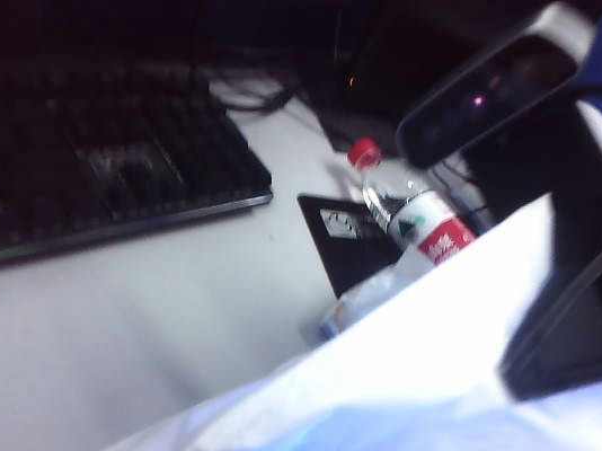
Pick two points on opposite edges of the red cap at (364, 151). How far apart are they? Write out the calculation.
True size ≈ 3.1 cm
Opposite edges: (350, 159), (377, 146)
Apparent size = √((377 − 350)² + (159 − 146)²) = 30 px
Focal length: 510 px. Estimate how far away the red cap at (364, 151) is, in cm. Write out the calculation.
Depth = focal length × true size ÷ apparent size = 510 × 3.1 ÷ 30 = 52.7 cm
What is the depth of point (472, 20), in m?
0.572
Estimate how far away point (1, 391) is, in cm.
27.3
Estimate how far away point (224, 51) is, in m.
0.580
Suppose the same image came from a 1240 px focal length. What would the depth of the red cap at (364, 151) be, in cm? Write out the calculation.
Depth = focal length × true size ÷ apparent size = 1240 × 3.1 ÷ 30 = 128.1 cm
